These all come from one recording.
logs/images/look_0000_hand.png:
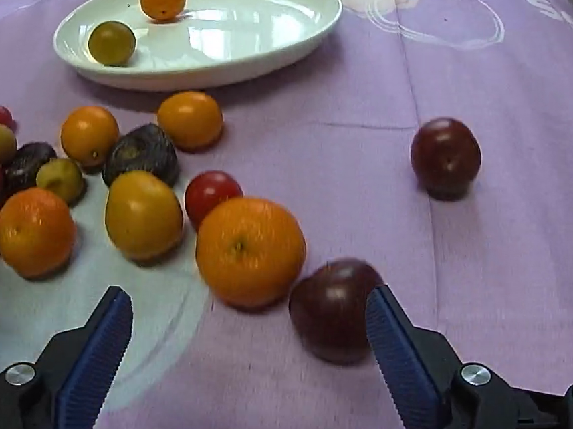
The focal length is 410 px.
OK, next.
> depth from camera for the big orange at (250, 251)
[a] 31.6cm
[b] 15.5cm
[b] 15.5cm
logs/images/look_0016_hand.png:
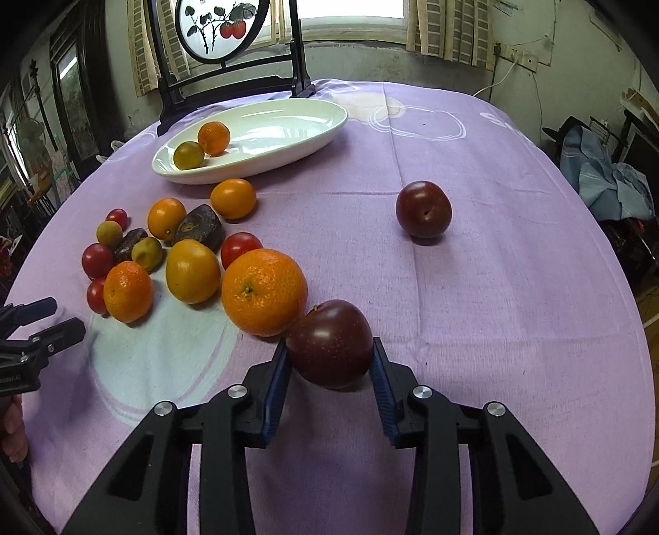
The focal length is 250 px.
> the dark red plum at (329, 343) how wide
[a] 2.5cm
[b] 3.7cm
[b] 3.7cm
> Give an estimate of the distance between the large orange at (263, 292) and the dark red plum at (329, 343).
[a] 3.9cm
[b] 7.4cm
[a] 3.9cm
